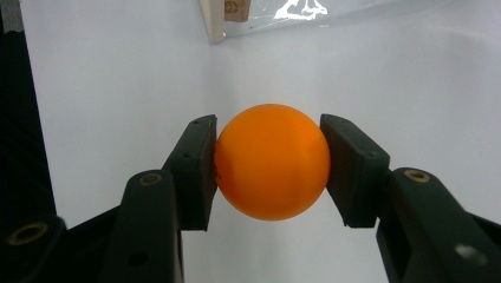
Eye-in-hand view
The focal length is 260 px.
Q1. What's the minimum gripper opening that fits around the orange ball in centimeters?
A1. about 4.1 cm

